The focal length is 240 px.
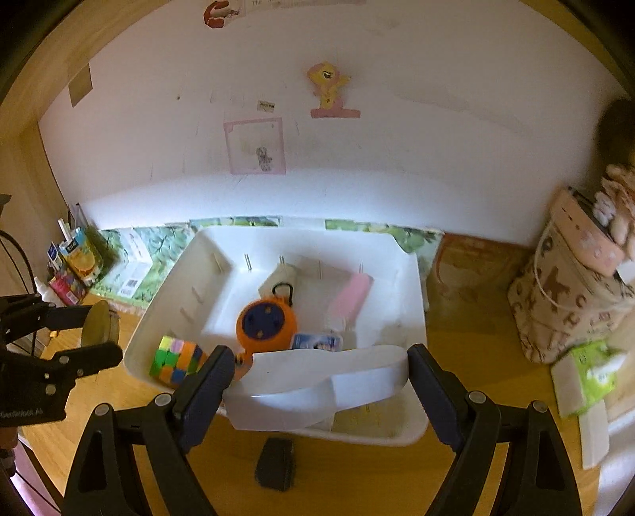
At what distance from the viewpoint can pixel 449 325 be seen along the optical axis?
0.310 meters

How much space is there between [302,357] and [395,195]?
22.9cm

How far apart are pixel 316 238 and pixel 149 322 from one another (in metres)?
0.247

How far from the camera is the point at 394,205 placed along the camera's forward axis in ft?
0.911

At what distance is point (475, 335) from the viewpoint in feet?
0.971

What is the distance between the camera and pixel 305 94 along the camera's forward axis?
195mm

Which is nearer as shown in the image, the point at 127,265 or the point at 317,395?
the point at 317,395

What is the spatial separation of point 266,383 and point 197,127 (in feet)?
0.963

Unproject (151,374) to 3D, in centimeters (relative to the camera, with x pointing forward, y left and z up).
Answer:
(21.7, 19.6, -10.8)

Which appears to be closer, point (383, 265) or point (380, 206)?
point (380, 206)

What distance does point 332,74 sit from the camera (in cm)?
17.1

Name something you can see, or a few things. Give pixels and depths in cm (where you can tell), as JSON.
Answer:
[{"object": "black adapter", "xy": [276, 463], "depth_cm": 19.0}, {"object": "wooden table", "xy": [476, 318], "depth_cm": 31.4}, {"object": "colour cube", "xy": [177, 359], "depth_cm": 23.2}, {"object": "patterned bag", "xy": [564, 302]}, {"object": "pink block", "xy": [351, 296], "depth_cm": 33.1}]

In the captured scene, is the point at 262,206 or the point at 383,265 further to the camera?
the point at 383,265

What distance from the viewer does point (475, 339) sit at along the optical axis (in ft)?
0.957

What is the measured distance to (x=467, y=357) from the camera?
10.85 inches

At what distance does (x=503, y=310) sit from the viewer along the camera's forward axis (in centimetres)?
31.6

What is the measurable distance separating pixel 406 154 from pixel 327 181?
0.097 meters

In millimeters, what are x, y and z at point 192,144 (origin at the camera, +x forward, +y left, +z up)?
(244, 164, 173)
